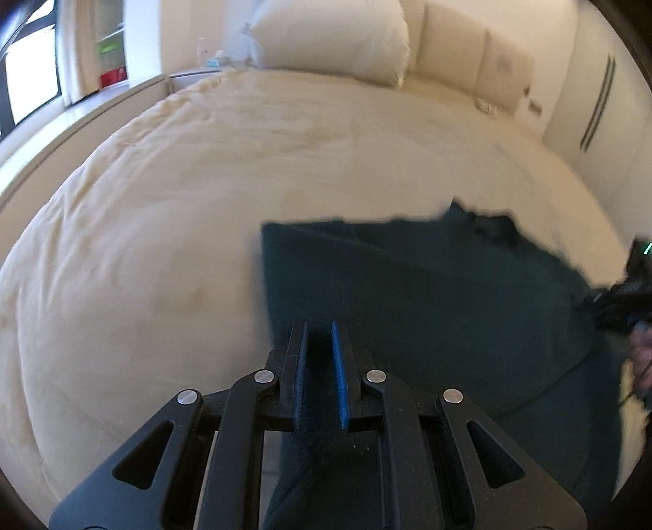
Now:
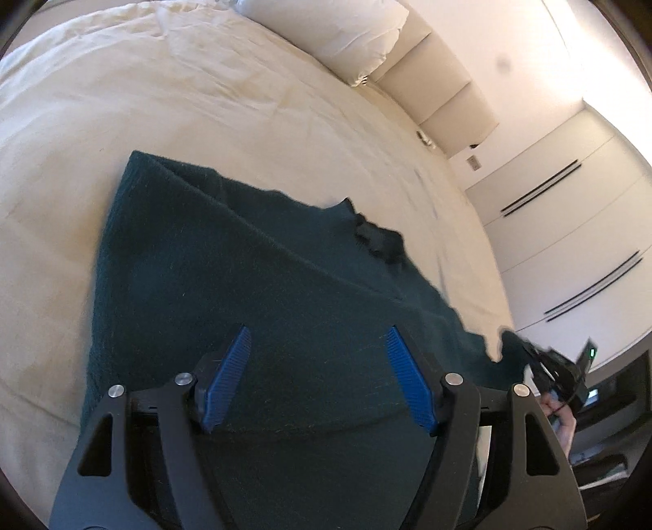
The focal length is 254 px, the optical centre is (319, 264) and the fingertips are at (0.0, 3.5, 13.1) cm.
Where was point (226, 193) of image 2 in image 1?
[357, 233]
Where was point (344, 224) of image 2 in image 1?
[461, 225]
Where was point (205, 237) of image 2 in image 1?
[359, 269]
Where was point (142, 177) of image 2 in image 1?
[286, 241]
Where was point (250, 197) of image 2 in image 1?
[378, 227]
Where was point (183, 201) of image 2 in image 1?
[329, 248]
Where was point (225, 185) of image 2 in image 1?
[353, 227]
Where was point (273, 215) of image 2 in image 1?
[401, 238]
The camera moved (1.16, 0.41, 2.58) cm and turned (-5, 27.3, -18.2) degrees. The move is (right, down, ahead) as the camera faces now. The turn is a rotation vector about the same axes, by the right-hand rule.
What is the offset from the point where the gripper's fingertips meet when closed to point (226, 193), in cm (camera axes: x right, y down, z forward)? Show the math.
Same point in image 1: (357, 233)
Lens distortion: too large to triangulate
Depth by eye ≈ 17.1 cm
Right of the camera ≈ -6.7 cm
Down from the camera ≈ -5.2 cm
From the fingertips = (right, down, depth) - fingertips = (-6.7, -5.2, 17.1) - (0.0, 3.5, 13.1) = (-6.7, -8.7, 4.0) cm
Between the fingers? no
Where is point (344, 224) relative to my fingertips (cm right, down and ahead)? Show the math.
Same point in image 1: (461, 225)
Lens distortion: too large to triangulate
Depth by eye ≈ 26.0 cm
Right of the camera = (x - centre x) · depth / focal length = (344 - 319) · 26.0 / 254 = 2.6 cm
Down from the camera = (y - centre y) · depth / focal length = (224 - 264) · 26.0 / 254 = -4.1 cm
From the fingertips = (right, down, depth) - fingertips = (2.6, -4.1, 26.0) - (0.0, 3.5, 13.1) = (2.6, -7.6, 12.9) cm
Between the fingers? no
